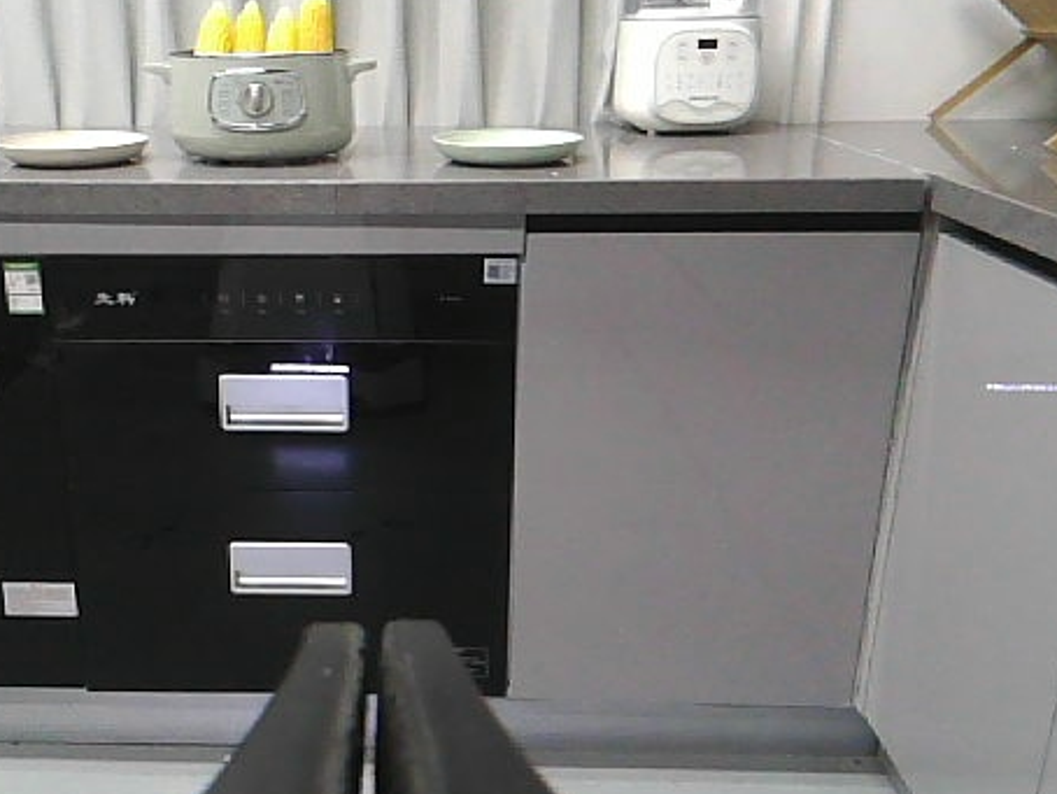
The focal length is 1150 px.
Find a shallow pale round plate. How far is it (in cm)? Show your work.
Position in the image: (555, 147)
Edge pixels: (436, 146), (576, 146)
Apparent size = 576 - 436 = 140 px
True size ≈ 17.5 cm
Distance = focal length * true size / apparent size = 1150 * 17.5 / 140 = 143.8 cm
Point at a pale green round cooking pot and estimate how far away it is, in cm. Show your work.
Position in the image: (240, 105)
Edge pixels: (259, 55), (260, 160)
Apparent size = sqrt((260 - 259)^2 + (160 - 55)^2) = 105 px
True size ≈ 12.5 cm
Distance = focal length * true size / apparent size = 1150 * 12.5 / 105 = 136.9 cm
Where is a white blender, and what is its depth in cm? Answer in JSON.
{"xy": [690, 26], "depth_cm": 167.6}
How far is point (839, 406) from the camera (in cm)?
142.9
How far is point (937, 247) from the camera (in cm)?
131.6
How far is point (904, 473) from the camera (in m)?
1.42
